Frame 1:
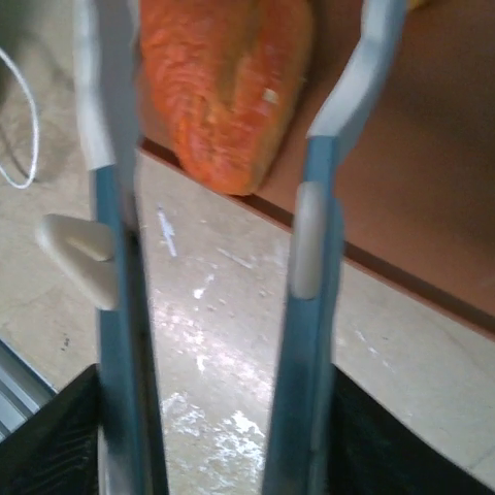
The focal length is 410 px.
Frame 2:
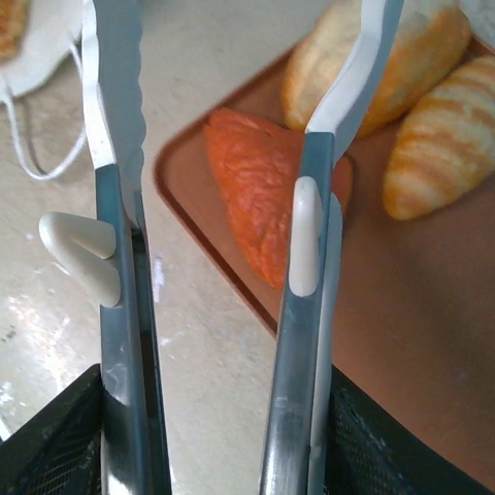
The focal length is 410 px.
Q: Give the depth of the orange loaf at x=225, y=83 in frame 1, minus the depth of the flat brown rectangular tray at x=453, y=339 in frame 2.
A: -6.9 cm.
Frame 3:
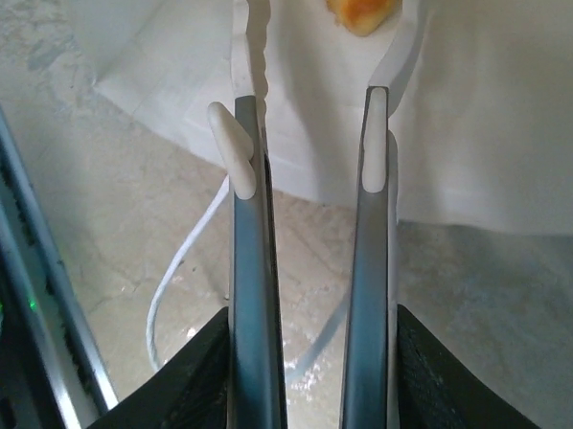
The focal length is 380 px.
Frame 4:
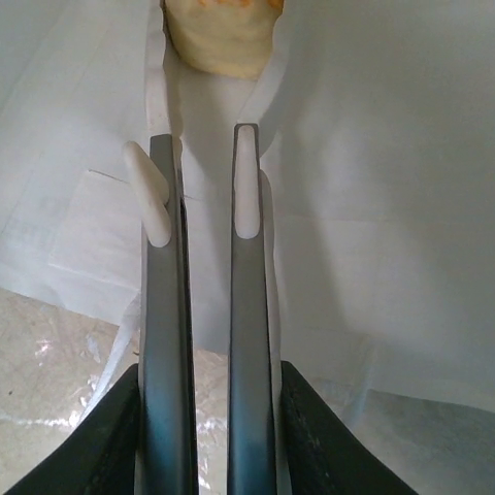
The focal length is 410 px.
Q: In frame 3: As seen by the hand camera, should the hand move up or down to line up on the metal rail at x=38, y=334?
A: Down.
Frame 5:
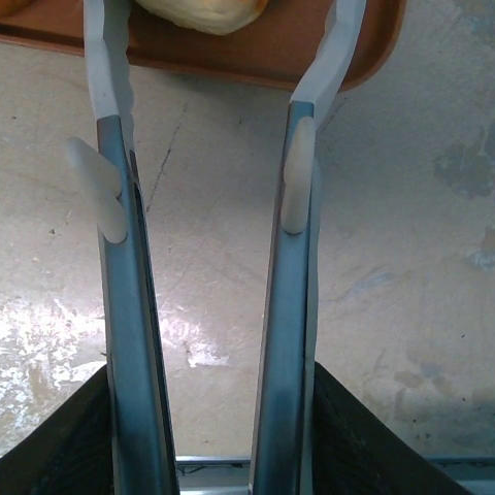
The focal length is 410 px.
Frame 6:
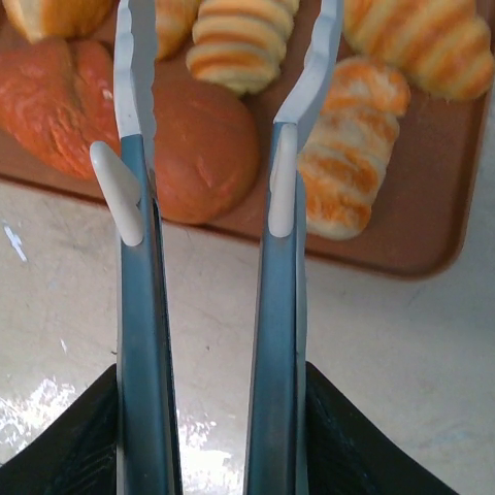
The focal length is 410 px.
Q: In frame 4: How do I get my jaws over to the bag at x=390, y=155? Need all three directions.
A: Right by 8.6 cm, up by 2.2 cm and forward by 12.2 cm.
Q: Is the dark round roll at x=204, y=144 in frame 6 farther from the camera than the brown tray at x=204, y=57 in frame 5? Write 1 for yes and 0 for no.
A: 1
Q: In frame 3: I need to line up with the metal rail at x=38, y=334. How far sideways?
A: Left by 14.9 cm.
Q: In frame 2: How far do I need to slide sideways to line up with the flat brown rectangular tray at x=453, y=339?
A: Right by 16.4 cm.
